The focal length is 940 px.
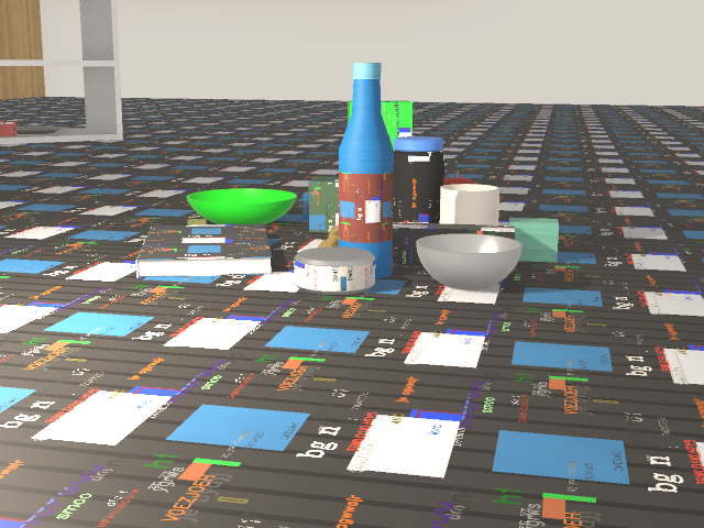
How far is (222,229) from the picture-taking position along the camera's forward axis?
1212 millimetres

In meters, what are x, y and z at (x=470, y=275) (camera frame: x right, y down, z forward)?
(0.120, 0.012, 0.954)

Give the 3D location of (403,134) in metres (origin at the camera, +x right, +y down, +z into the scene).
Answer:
(0.074, -0.187, 1.359)

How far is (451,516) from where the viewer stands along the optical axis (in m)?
0.491

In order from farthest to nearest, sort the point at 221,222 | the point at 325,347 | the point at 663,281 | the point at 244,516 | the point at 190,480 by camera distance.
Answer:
the point at 221,222 > the point at 663,281 > the point at 325,347 > the point at 190,480 > the point at 244,516

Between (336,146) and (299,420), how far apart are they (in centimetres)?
205.4

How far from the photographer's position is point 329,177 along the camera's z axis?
1335 millimetres

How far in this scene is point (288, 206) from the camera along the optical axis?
1344 millimetres

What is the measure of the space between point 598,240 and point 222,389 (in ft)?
2.397

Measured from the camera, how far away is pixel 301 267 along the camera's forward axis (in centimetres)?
96.3

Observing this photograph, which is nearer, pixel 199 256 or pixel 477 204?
pixel 199 256

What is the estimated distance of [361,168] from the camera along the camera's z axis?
1.003 m

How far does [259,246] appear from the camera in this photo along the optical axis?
109.8 cm

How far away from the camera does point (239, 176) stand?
6.359ft

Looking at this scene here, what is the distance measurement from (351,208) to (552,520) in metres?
0.573

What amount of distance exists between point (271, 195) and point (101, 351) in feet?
2.279

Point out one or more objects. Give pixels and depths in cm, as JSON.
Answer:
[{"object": "block", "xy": [537, 238], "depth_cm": 111.7}, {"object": "jar", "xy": [417, 179], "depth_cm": 120.3}, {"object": "can", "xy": [334, 271], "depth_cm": 94.7}, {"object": "bowl", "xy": [469, 265], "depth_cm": 94.6}]

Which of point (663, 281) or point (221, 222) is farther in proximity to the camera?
point (221, 222)
